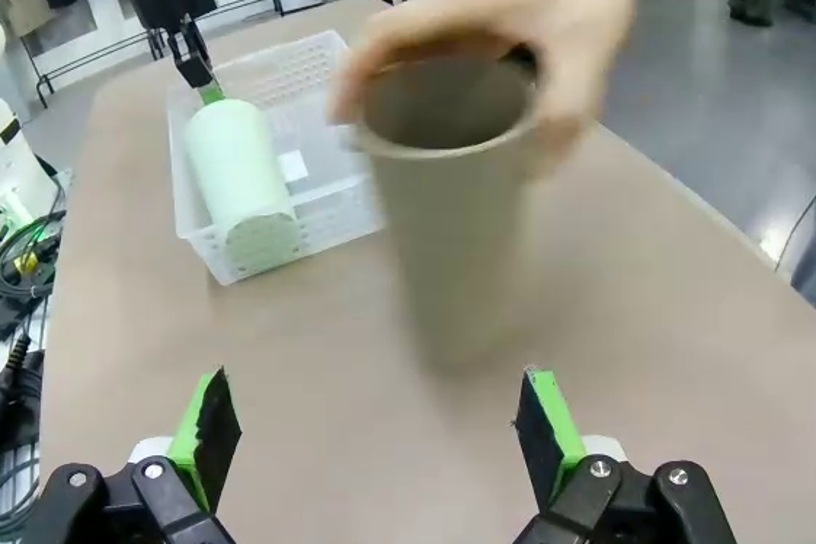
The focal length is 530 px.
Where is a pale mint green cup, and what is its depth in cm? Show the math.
Pixel: (242, 173)
Edge pixels: (202, 199), (280, 173)
Apparent span = √((280 - 202)² + (199 - 173)²) = 82 px
Real span ≈ 7.0 cm
Depth = focal length × real span / apparent span = 530 × 7.0 / 82 = 45.2 cm
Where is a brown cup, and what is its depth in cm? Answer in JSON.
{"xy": [451, 227], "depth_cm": 23.0}
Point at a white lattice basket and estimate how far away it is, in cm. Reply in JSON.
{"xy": [307, 67], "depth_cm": 61.6}
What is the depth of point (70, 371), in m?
0.389
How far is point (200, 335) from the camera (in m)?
0.402
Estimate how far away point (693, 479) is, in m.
0.079
